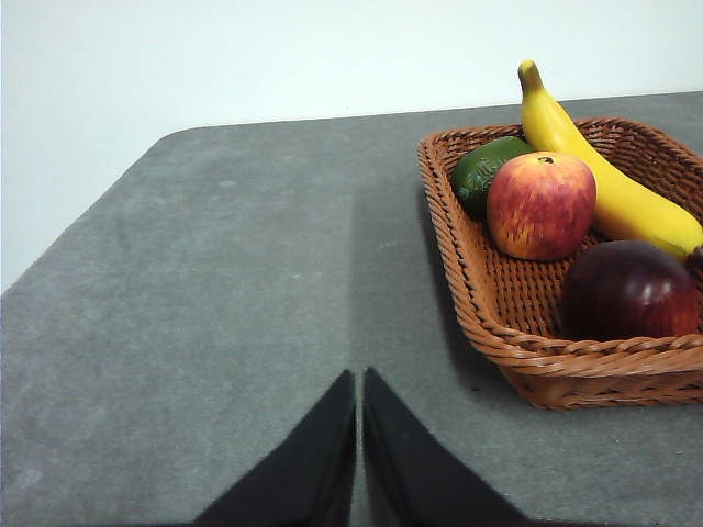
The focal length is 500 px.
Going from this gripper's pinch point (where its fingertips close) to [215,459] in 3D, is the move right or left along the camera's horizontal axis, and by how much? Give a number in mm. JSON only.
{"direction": "left", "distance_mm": 71}

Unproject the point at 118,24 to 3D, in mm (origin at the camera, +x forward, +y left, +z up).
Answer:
(643, 310, 308)

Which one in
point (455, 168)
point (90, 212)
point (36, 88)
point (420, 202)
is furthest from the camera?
point (36, 88)

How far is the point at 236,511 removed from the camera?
0.069 metres

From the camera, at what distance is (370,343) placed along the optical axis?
1.008 ft

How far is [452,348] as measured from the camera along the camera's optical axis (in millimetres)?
297

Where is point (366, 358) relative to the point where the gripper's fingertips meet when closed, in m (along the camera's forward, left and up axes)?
(0.173, -0.003, -0.026)

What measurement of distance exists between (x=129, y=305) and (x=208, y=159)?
0.975ft

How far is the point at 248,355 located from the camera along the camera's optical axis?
1.001ft

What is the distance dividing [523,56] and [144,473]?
2.185 feet

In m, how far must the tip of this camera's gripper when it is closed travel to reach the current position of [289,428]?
0.149

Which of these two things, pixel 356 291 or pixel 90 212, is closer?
pixel 356 291

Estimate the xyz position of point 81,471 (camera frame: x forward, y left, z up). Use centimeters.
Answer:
(24.4, 13.5, -10.1)

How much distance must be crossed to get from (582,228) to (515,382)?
0.446 feet

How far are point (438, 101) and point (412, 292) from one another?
0.446 meters

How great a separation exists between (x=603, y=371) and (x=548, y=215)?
13.9 cm

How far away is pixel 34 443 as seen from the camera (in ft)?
0.854

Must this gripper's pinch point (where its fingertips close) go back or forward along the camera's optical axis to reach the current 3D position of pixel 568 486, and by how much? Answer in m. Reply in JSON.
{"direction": "forward", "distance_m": 0.097}

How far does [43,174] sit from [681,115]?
880mm

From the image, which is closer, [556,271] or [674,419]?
[674,419]

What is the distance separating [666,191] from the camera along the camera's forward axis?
0.372 metres

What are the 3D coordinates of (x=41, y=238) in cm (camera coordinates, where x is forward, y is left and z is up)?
(80.5, 51.2, 4.1)

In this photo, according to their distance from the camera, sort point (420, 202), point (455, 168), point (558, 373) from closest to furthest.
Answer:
point (558, 373)
point (455, 168)
point (420, 202)

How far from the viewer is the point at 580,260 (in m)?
0.269

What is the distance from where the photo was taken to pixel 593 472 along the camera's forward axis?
225 mm

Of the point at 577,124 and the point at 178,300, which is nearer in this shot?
the point at 178,300

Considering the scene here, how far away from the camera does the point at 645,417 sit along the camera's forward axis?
9.75 inches
